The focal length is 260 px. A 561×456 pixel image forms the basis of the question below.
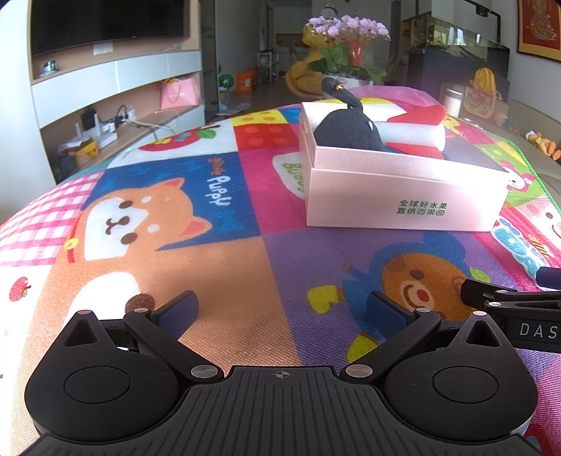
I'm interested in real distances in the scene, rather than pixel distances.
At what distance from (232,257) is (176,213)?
0.086m

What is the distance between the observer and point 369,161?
17.8cm

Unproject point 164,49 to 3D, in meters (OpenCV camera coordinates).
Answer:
(-0.914, -1.437, 1.548)

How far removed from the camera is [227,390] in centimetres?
5.3

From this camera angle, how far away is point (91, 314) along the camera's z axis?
0.258 feet

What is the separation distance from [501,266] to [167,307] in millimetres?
259

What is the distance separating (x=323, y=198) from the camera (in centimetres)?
19.7

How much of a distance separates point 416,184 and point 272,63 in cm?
580.5

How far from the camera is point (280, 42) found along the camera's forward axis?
4.691m

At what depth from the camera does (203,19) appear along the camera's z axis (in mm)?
1788

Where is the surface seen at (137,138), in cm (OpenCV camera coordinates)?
(-86.6, -56.4, 135.1)

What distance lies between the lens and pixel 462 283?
0.535 feet

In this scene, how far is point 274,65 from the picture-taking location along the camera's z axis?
4784 millimetres

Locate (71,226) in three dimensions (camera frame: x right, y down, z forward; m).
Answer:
(-0.223, -0.006, 0.214)

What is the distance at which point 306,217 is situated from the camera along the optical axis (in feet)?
0.742

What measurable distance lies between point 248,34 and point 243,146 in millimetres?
4902

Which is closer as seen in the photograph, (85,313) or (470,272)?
(85,313)

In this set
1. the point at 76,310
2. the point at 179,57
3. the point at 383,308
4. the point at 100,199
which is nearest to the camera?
the point at 383,308

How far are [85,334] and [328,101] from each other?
635 mm

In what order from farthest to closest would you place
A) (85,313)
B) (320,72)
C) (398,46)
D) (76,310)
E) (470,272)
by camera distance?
(398,46), (320,72), (470,272), (76,310), (85,313)

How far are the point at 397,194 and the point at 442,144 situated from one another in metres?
0.099

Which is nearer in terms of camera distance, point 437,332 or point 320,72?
point 437,332
